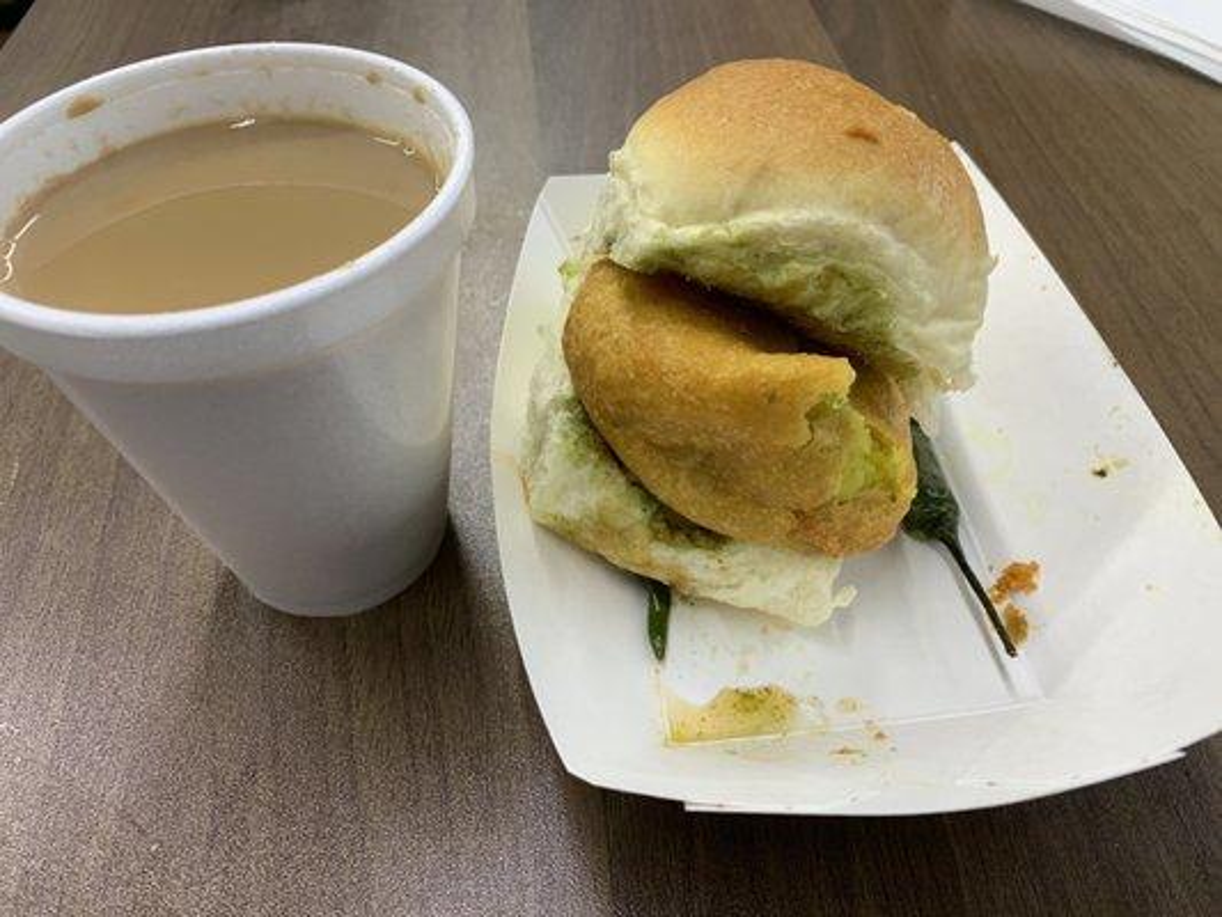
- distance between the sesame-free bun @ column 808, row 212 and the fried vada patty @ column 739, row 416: 1.5 inches
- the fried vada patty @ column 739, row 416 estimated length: 3.0 inches
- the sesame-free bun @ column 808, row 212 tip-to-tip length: 2.9 inches
